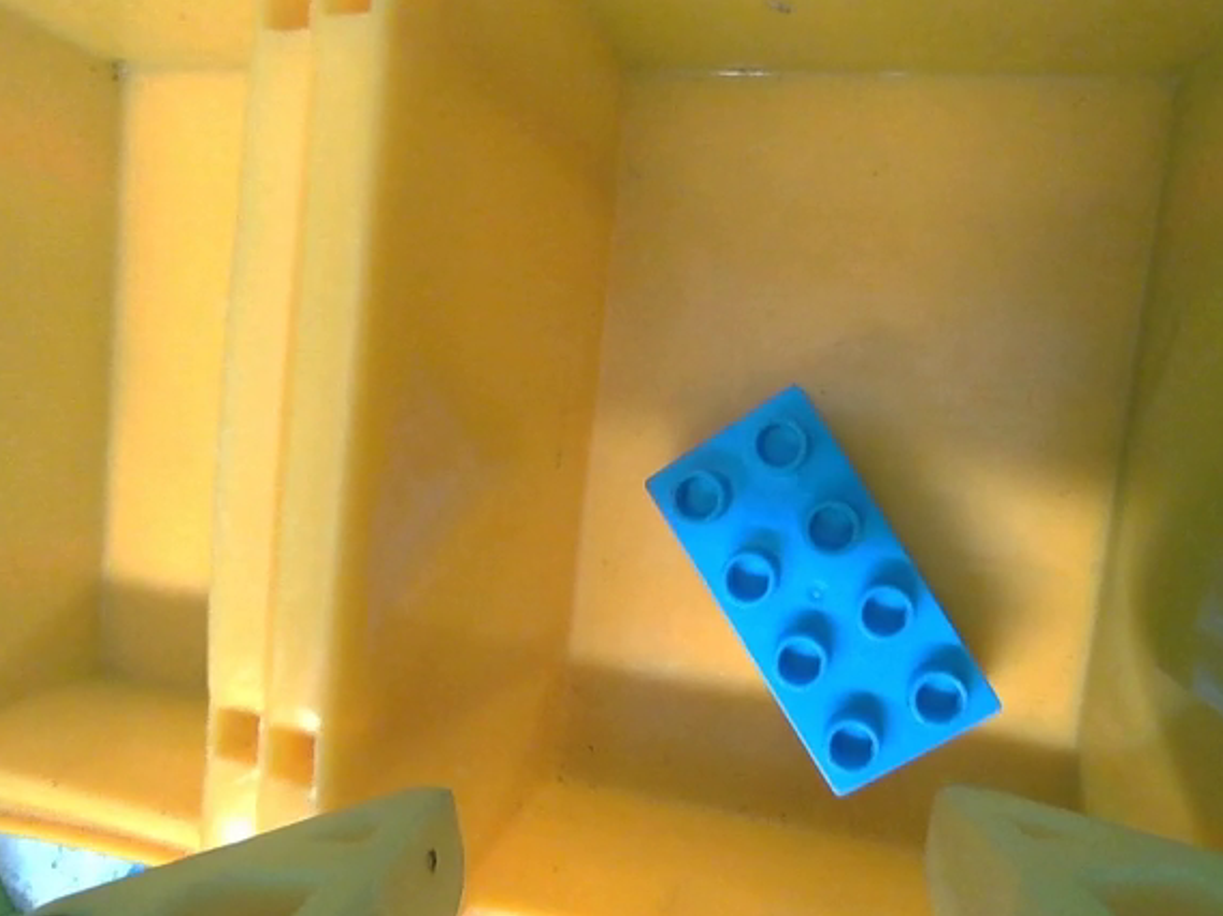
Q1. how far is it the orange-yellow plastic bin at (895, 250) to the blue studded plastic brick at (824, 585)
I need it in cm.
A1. 6.2

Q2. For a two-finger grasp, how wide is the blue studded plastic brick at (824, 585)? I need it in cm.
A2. 3.0

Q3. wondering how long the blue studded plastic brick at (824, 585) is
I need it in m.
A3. 0.061

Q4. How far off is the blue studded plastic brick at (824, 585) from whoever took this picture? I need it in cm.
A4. 13.7

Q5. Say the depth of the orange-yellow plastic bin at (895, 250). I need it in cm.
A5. 15.1

